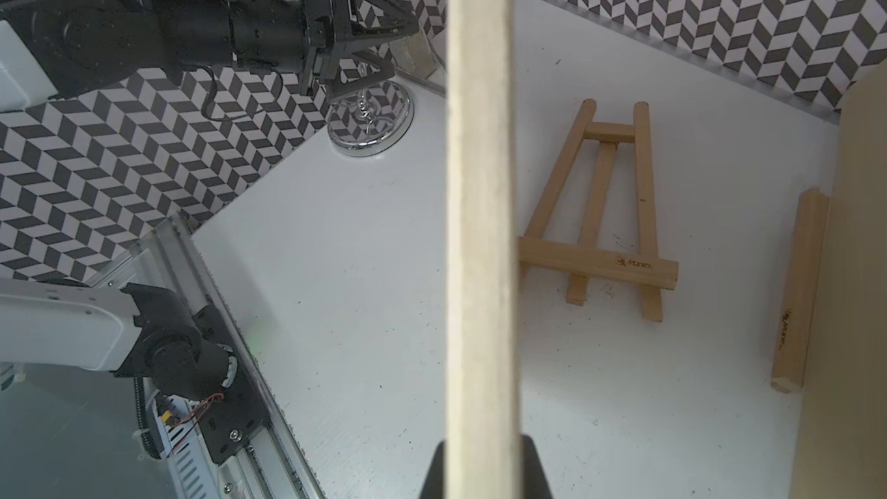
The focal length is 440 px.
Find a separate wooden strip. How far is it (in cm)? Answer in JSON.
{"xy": [814, 204], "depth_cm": 46.2}
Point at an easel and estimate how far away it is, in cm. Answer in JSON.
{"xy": [584, 260], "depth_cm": 47.2}
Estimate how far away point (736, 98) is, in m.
0.576
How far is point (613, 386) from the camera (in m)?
0.441
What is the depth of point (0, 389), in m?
0.604
